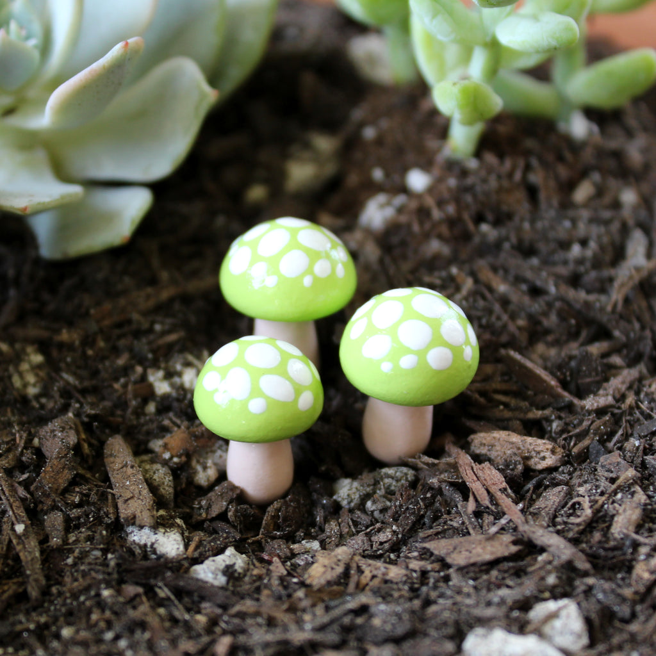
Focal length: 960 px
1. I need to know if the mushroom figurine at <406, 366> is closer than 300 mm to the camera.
Yep
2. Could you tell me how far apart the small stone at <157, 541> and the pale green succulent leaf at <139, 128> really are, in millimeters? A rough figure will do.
68 mm
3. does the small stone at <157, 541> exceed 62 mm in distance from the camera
Yep
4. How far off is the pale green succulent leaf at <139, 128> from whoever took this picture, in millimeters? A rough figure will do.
154 mm
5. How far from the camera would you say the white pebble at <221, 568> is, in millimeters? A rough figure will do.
118 mm
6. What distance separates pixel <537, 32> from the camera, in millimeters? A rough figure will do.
132 mm
